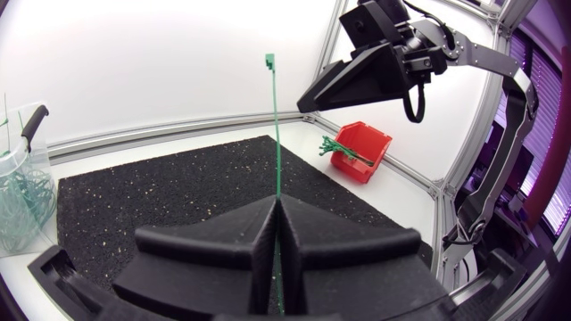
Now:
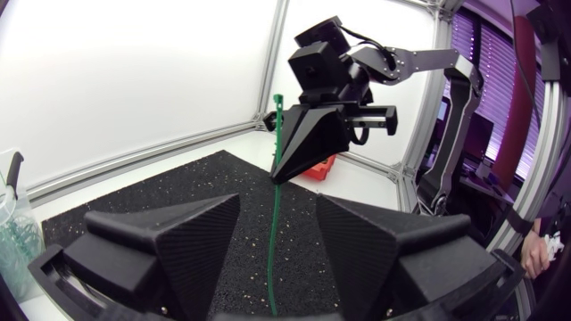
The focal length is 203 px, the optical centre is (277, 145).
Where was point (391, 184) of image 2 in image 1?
[430, 200]
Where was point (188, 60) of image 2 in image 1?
[241, 37]
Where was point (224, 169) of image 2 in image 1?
[265, 155]
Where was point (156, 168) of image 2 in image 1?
[193, 143]
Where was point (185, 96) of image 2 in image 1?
[234, 74]
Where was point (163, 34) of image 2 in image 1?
[217, 7]
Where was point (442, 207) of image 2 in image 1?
[480, 234]
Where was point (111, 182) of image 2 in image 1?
[142, 150]
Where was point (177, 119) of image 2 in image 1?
[223, 96]
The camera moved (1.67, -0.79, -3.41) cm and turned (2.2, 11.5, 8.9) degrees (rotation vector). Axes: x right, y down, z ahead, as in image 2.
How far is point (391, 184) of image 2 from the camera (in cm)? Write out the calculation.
Match in image 1: (430, 200)
Lens distortion: too large to triangulate
Depth by eye ~ 69.7 cm
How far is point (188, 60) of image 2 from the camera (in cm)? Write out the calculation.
Match in image 1: (241, 37)
Lens distortion: too large to triangulate
Depth by eye ~ 55.2 cm
